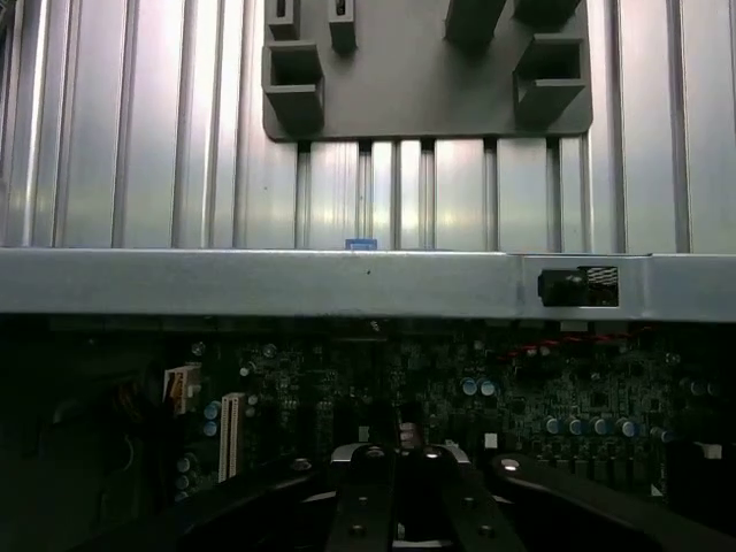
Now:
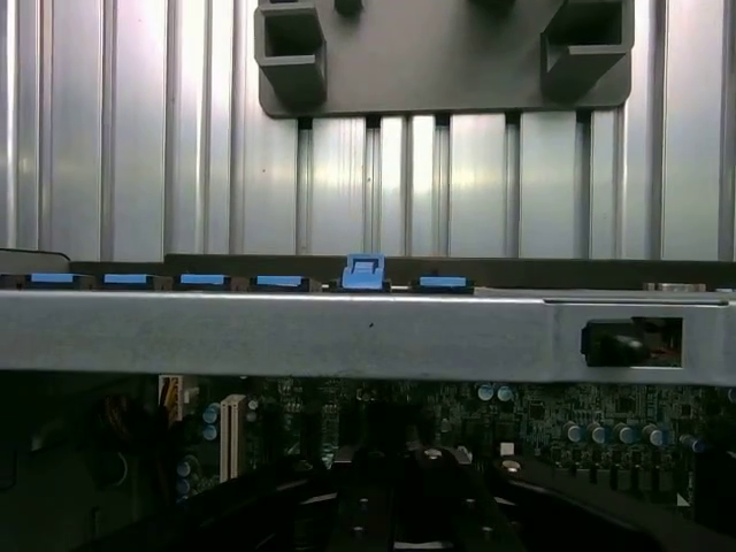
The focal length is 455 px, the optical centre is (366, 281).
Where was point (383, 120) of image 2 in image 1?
[374, 145]
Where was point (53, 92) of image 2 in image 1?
[74, 117]
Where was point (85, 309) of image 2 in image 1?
[131, 262]
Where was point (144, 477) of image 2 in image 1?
[146, 470]
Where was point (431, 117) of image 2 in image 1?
[418, 143]
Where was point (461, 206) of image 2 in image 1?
[445, 220]
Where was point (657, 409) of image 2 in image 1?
[628, 404]
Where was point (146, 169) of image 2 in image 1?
[157, 186]
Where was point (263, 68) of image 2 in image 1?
[268, 95]
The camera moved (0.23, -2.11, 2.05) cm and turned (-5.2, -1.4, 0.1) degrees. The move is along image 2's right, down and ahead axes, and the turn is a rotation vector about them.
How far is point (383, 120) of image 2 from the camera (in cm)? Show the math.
Match in image 1: (374, 145)
Lens distortion: small
Corrected for the turn = (374, 145) rotated by (5.2, 1.4, -0.1) degrees = (385, 98)
Disparity in y = 98 - 120 = -22 px
Pixels from centre = 98 - 281 = -183 px
Depth = (focal length * move down - pixels from centre * move ahead) / disparity = (455 * (-2.11) - (-183) * 2.05) / (-22) = (-960.05 - (-375.15)) / (-22) = -584.9 / (-22) = 26.6 cm
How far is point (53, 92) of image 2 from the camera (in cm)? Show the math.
Match in image 1: (74, 117)
Lens distortion: small
Corrected for the turn = (74, 117) rotated by (5.2, 1.4, -0.1) degrees = (79, 72)
Disparity in x = 79 - 53 = 26 px
Pixels from centre = 79 - 366 = -287 px
Depth = (focal length * move right - pixels from centre * move ahead) / disparity = (455 * 0.23 - (-287) * 2.05) / 26 = (104.65 - (-588.35)) / 26 = 693 / 26 = 26.7 cm
